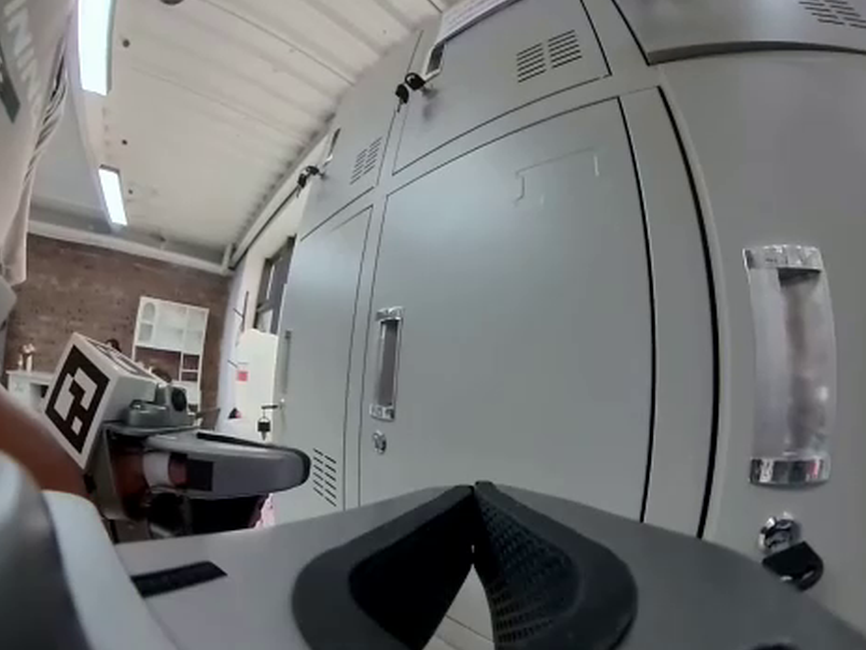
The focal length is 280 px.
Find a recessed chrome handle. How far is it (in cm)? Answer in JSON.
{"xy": [389, 318], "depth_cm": 26.9}
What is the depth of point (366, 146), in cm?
37.7
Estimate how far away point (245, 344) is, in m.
1.26
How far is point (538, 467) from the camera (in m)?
0.16
